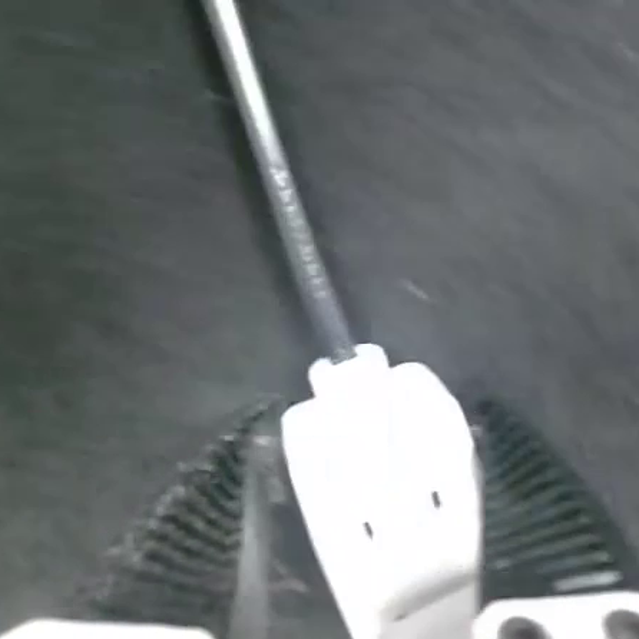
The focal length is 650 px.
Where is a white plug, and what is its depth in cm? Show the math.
Position in the image: (380, 447)
Endpoints: (309, 528), (476, 473)
Span in the image = sqrt((476 - 309)^2 + (528 - 473)^2) = 176 px
Real span ≈ 3.0 cm
Distance = focal length * real span / span in the image = 650 * 3.0 / 176 = 11.1 cm
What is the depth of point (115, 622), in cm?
7.7
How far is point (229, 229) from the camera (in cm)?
10.5
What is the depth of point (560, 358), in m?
0.118
